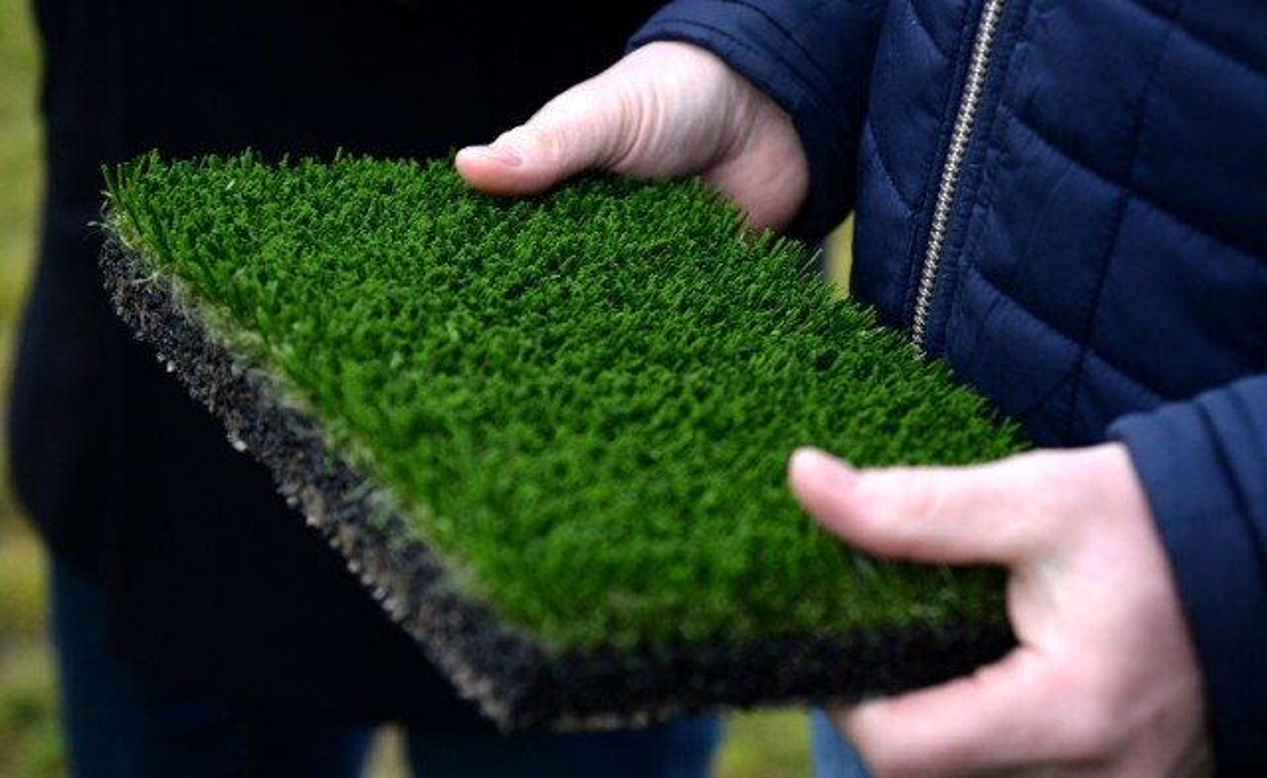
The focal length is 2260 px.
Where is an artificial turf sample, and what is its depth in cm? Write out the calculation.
Pixel: (555, 424)
Endpoints: (111, 218), (1006, 630)
Span in the image = √((1006 - 111)² + (630 - 218)²) = 985 px
Real span ≈ 27.0 cm
Depth = focal length × real span / span in the image = 2260 × 27.0 / 985 = 61.9 cm
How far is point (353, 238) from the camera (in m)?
0.692
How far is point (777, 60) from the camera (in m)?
0.767
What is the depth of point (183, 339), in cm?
65.7
